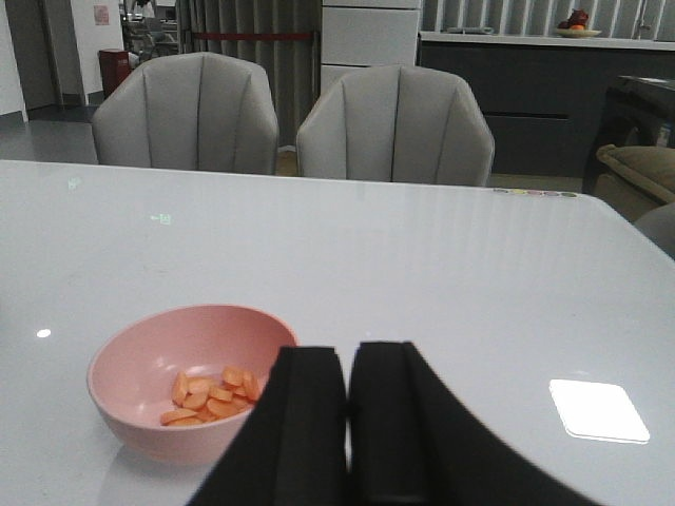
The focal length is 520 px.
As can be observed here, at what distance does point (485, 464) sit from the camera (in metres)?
0.07

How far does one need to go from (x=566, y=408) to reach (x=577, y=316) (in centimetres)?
14.9

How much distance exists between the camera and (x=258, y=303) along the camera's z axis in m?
0.52

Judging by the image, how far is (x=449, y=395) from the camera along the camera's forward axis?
8.9cm

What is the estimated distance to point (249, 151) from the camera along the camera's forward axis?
4.370 ft

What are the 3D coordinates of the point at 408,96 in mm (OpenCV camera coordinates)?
(187, -365, 1316)

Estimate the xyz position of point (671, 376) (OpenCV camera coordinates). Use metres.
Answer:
(0.280, 0.113, 0.436)

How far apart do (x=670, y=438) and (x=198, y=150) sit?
1279 mm

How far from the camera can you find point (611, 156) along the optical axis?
1.55m

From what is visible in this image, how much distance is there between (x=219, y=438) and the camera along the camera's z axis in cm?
29.9

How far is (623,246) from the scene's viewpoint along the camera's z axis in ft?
2.25

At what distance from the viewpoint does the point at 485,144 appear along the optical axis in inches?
47.29

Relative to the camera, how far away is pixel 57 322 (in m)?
0.48

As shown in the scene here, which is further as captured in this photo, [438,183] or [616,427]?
[438,183]

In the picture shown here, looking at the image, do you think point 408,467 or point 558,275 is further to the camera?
point 558,275

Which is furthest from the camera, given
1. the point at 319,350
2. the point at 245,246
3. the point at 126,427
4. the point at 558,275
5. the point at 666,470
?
the point at 245,246

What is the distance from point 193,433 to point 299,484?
0.790 feet

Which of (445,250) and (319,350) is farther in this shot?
(445,250)

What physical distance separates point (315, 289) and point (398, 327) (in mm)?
105

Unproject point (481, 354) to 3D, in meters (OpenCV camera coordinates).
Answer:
(0.128, 0.099, 0.453)

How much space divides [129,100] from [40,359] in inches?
41.81

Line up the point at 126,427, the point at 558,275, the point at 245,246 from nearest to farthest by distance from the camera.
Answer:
1. the point at 126,427
2. the point at 558,275
3. the point at 245,246

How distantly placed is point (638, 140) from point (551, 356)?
1.61 metres
